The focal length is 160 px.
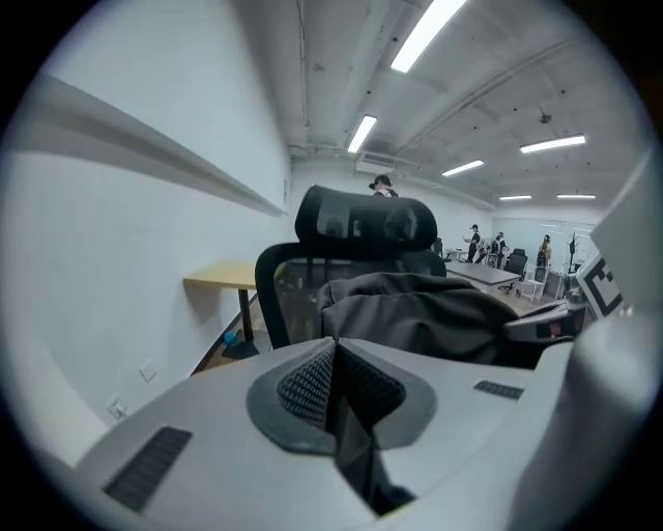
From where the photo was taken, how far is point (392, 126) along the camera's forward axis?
97.13 inches

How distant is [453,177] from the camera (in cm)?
372.8

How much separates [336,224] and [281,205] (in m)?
3.13

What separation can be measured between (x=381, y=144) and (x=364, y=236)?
4.21 meters

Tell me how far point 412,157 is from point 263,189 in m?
4.08

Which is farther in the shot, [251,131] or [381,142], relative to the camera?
[381,142]

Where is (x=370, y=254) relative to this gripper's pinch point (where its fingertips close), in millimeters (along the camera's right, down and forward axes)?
(88, -77, 262)

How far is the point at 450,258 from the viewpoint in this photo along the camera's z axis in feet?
14.44

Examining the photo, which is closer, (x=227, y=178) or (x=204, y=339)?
(x=204, y=339)

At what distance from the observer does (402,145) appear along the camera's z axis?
121.82 inches

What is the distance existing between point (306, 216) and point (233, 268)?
43.41 inches

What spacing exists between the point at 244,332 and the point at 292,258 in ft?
4.28

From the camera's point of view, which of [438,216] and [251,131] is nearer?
[251,131]

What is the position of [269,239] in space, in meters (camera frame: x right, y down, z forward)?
(-1.141, -0.472, 2.805)

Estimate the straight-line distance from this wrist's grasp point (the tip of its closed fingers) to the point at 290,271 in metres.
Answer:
0.24

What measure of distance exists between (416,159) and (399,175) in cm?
73.7

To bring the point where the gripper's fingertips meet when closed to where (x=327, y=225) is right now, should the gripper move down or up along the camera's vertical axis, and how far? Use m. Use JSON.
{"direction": "up", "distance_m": 0.137}

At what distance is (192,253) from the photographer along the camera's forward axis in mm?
872

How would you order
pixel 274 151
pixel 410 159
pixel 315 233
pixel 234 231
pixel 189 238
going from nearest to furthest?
pixel 315 233 < pixel 189 238 < pixel 234 231 < pixel 274 151 < pixel 410 159

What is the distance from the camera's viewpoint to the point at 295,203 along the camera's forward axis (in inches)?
154.31

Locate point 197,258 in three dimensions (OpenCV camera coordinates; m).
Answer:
(-0.962, -0.039, 0.929)

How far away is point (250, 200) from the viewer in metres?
1.82

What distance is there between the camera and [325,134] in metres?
2.83

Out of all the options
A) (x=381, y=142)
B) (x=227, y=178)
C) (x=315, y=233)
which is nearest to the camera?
(x=315, y=233)

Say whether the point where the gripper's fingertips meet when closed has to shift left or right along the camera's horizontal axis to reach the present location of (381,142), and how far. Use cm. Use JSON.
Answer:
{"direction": "right", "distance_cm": 122.2}

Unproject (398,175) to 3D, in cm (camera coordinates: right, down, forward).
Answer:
(188.5, -246.8, 382.6)

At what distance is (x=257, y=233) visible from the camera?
216.6 centimetres
